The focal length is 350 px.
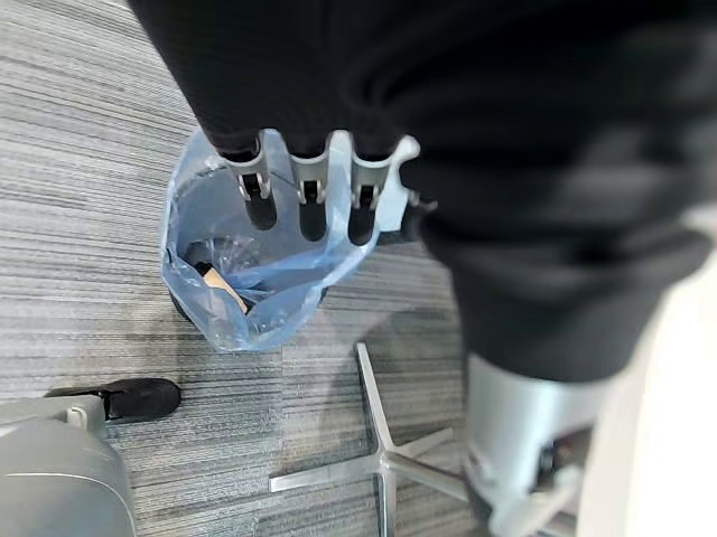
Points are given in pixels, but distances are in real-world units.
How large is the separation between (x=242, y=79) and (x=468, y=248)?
5.1cm

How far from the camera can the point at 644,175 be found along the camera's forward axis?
4.5 cm

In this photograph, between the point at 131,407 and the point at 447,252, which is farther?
the point at 131,407

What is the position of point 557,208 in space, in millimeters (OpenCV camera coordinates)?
(27, -11, 50)

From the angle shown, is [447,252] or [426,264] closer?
[447,252]

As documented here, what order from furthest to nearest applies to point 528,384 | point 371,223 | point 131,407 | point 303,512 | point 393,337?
point 393,337 > point 303,512 > point 131,407 > point 371,223 > point 528,384

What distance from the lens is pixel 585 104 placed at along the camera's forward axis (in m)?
0.042

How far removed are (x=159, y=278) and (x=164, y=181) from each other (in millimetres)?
167

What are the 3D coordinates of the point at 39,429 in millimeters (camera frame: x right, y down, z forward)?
(-233, 100, 250)

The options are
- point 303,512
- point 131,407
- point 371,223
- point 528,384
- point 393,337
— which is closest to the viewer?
point 528,384

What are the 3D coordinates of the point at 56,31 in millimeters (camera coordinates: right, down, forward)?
(-501, -418, 558)

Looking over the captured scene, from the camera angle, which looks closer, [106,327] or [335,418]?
[106,327]

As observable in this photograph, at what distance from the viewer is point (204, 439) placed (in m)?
0.584

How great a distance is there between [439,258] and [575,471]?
51mm

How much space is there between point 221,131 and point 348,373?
670 mm

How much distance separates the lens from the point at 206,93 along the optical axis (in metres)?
0.069

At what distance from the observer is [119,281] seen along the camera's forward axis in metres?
0.556

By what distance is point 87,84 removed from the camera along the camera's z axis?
1.872 feet

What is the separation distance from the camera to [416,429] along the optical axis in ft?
2.574

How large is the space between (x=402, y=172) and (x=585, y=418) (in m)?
0.058

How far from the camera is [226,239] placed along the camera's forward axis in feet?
1.723

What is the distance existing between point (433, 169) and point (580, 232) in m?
0.025

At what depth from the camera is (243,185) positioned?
0.462 feet
